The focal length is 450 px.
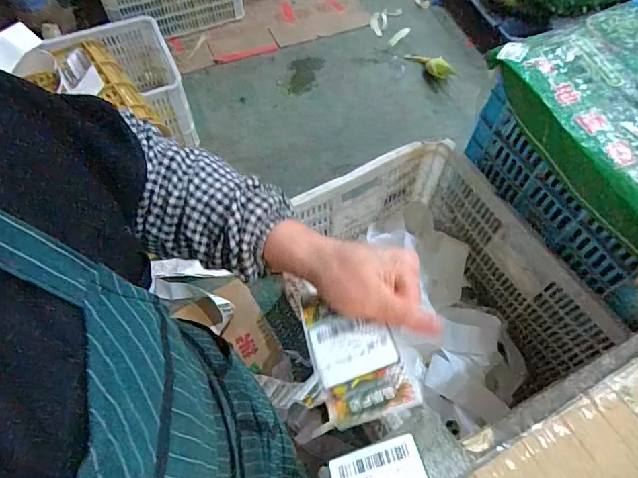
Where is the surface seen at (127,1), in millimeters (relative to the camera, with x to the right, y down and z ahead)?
(-749, -929, 1768)

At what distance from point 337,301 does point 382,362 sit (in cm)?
5.5

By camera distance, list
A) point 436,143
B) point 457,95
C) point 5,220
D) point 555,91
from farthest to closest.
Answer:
point 457,95 > point 436,143 > point 555,91 > point 5,220

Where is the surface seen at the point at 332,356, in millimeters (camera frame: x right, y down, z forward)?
(10, 86, 331)

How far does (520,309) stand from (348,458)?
0.75 meters

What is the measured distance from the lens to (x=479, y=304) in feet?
3.42

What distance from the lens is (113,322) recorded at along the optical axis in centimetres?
23.8

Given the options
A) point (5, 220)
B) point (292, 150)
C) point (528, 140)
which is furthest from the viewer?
point (292, 150)

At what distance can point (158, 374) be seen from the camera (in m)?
0.25

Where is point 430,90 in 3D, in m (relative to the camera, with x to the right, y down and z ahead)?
(0.463, -0.617, 1.877)

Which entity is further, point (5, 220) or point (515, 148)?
point (515, 148)

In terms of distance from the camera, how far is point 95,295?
0.770 ft

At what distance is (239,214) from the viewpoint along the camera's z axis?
36.0 cm

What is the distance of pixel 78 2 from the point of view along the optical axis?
179.6 cm

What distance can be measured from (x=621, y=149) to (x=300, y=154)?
1.14 meters

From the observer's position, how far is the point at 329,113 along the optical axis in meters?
1.79

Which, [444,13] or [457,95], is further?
[444,13]

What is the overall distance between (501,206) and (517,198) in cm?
3.9

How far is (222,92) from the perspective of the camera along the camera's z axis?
71.77 inches

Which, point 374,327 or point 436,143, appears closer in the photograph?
point 374,327

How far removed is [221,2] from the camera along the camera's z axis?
1.84 metres

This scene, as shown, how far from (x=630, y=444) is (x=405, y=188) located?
0.70 metres

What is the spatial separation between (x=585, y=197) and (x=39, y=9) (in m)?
2.06
